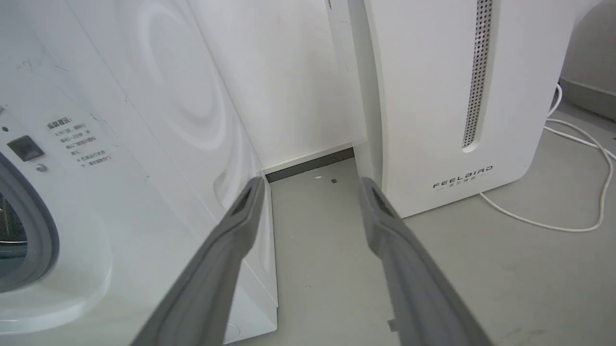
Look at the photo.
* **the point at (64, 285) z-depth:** 322 millimetres
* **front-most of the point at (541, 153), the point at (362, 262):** The point at (362, 262)
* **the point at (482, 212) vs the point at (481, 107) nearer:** The point at (481, 107)
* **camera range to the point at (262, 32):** 627 millimetres
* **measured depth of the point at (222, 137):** 489 millimetres
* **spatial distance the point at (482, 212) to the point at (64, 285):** 812 millimetres
